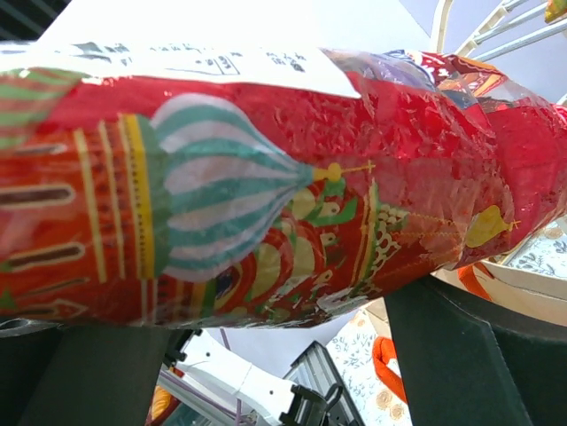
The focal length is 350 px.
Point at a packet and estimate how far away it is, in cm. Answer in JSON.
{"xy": [266, 169], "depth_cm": 6.4}
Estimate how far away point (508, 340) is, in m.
0.064
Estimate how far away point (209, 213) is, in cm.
6.1
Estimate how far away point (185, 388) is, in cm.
76.5
